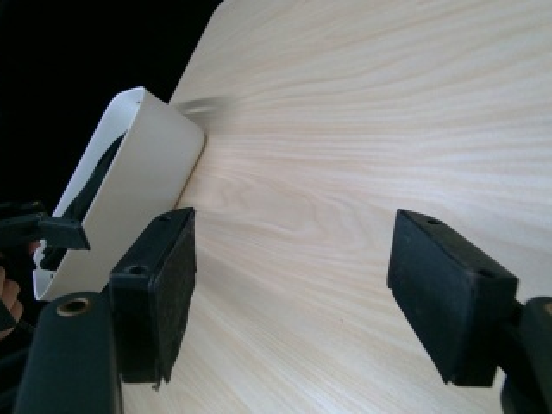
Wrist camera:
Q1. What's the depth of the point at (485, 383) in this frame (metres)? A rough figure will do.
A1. Approximately 0.08 m.

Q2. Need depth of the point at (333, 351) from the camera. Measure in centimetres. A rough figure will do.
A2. Approximately 22 cm.

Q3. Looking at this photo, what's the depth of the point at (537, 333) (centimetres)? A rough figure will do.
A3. Approximately 6 cm.

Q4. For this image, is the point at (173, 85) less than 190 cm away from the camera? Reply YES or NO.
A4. YES.

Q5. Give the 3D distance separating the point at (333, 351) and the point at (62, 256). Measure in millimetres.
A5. Approximately 347 mm.

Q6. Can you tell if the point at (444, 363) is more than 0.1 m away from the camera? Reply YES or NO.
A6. NO.

